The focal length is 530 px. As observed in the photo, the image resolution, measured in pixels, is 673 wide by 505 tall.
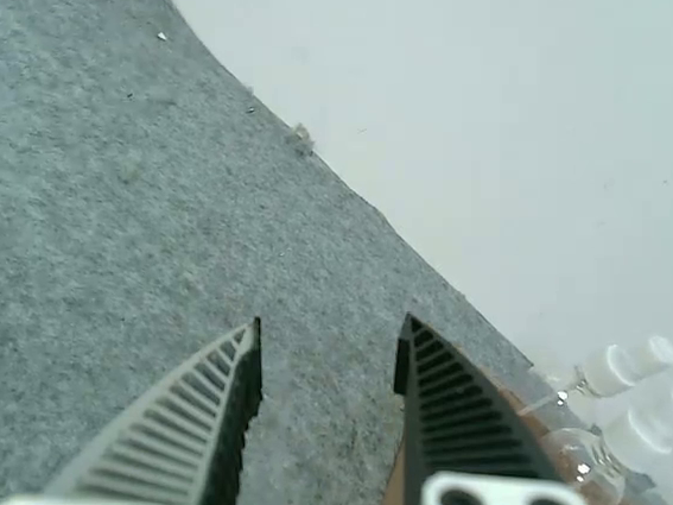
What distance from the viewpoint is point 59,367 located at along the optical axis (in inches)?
8.40

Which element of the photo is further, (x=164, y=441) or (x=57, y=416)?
(x=57, y=416)

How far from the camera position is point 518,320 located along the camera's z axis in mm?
485

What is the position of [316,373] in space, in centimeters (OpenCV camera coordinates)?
(-1.1, 6.6, 28.9)

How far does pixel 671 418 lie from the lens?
9.73 inches

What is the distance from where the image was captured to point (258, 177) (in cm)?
38.8

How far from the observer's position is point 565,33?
40.5 cm

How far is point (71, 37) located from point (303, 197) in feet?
0.63

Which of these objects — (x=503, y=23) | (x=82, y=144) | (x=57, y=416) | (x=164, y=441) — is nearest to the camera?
(x=164, y=441)

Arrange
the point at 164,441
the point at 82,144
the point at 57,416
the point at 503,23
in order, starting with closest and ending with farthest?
1. the point at 164,441
2. the point at 57,416
3. the point at 82,144
4. the point at 503,23

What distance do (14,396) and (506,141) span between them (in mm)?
387

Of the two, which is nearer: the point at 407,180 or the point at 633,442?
the point at 633,442

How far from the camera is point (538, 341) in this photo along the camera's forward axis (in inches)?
18.95

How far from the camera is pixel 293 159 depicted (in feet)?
1.43

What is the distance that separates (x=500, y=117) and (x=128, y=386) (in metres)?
0.35

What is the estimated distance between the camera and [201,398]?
10.2cm

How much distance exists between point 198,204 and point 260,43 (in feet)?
0.82

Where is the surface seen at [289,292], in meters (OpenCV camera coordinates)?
(-0.029, 0.024, 0.323)

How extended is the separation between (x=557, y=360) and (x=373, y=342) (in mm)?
227

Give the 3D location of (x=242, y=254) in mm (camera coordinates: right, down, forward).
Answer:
(-57, 1, 322)

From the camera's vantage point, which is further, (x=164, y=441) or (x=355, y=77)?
(x=355, y=77)

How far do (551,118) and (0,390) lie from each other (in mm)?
402

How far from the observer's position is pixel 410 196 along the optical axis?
499 millimetres
